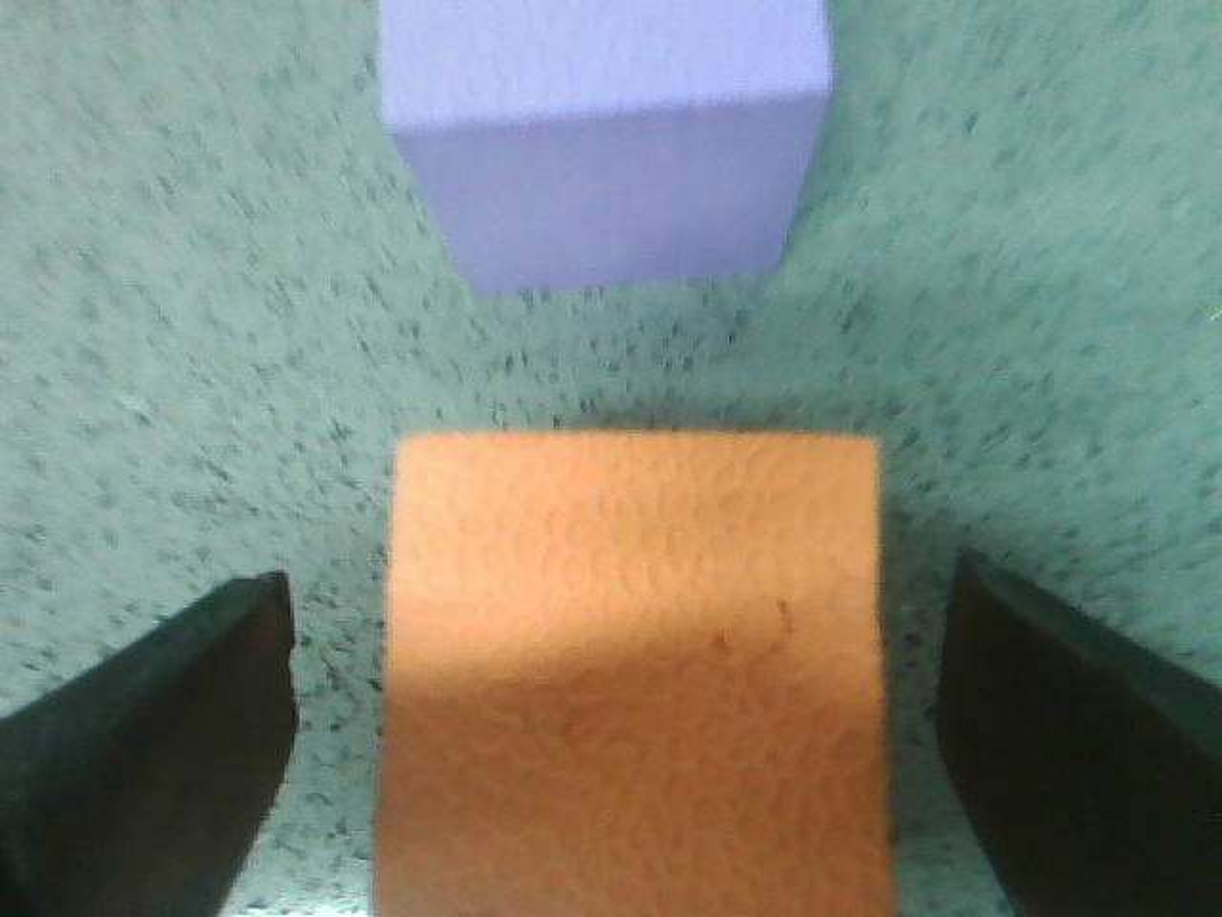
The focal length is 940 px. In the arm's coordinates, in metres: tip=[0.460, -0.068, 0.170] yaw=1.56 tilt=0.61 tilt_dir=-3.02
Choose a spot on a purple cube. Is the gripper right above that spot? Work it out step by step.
Purple cube: pixel (587, 142)
Where the gripper would land: (608, 688)
Offset right in the picture ≈ -0.004 m
Offset up in the picture ≈ 0.072 m
Picture right, in the arm's axes = (cos(yaw), sin(yaw)) = (cos(1.56), sin(1.56)) = (0.011, 1.000)
Picture up, in the arm's axes = (-sin(yaw), cos(yaw)) = (-1.000, 0.011)
Move = offset right × picture right + offset up × picture up = -0.004 × (0.011, 1.000) + 0.072 × (-1.000, 0.011) = (-0.072, -0.003) m
Target = tip + move = (0.460, -0.068) + (-0.072, -0.003) = (0.388, -0.071) m
Length of the move = √((-0.072)² + (-0.003)²) = 0.072 m
Lined up (within 0.02 m)? 0.072 ≥ 0.02, so no
